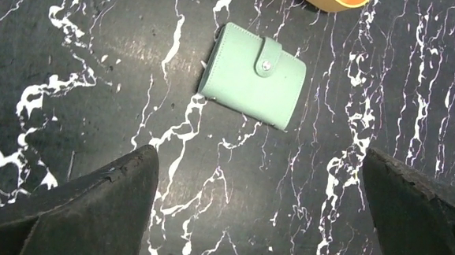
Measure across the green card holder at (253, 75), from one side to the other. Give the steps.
Real size ≈ 8.1 cm
Opposite edges: (240, 111), (270, 39)
Size in the image = √((270 − 240)² + (111 − 39)²) = 78 px
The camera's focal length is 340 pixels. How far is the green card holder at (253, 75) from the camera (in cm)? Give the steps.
Depth = focal length × real size / size in the image = 340 × 8.1 / 78 = 35.3 cm
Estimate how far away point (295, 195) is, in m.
0.399
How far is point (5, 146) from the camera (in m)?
0.270
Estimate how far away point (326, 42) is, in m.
0.405
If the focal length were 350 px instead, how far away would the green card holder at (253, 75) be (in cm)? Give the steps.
Depth = focal length × real size / size in the image = 350 × 8.1 / 78 = 36.3 cm
